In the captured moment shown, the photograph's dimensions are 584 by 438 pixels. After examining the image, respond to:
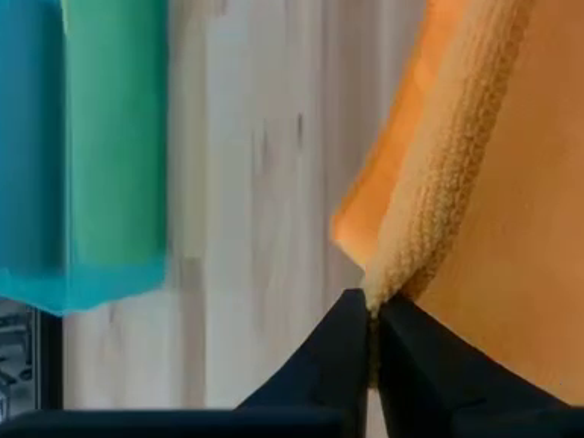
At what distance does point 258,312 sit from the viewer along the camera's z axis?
27.5 centimetres

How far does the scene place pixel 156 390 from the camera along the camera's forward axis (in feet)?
1.172

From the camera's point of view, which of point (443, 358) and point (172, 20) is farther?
point (172, 20)

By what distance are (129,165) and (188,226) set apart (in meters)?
0.054

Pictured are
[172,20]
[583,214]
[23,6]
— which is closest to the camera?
[583,214]

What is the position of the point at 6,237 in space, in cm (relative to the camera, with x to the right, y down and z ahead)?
(-24.0, 1.6, 42.6)

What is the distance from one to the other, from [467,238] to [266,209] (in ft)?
0.402

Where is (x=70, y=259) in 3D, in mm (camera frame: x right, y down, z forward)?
(-134, 25, 305)

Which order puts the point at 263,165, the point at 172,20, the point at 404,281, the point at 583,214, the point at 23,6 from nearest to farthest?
the point at 404,281 < the point at 583,214 < the point at 263,165 < the point at 172,20 < the point at 23,6

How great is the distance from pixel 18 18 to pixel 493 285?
44.6cm

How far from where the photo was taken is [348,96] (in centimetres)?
22.7

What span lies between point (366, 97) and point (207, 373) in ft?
0.649

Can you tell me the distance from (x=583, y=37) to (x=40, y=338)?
48.6 centimetres

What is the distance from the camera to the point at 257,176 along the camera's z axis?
274mm

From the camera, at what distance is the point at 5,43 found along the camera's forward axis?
42.8cm

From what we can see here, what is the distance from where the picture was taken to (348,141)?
22.7 cm

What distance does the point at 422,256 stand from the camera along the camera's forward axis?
0.344ft

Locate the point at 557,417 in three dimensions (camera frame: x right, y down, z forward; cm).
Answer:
(1.9, 1.4, 3.4)

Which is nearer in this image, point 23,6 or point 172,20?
point 172,20

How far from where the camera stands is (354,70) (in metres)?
0.225

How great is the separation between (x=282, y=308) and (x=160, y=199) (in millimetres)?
127

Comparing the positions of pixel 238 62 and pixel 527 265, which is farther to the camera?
pixel 238 62

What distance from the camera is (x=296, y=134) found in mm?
252
